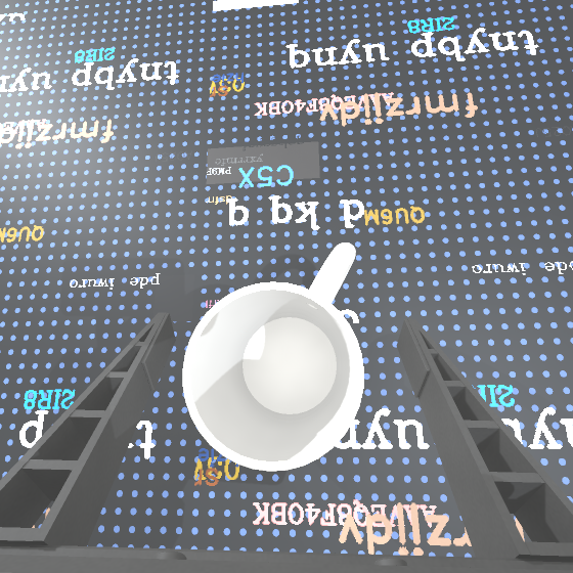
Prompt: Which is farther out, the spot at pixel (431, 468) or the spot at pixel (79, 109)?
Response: the spot at pixel (79, 109)

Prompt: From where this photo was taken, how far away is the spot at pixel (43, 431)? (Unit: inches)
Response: 8.4 inches

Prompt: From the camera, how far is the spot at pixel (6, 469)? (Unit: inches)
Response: 8.2 inches

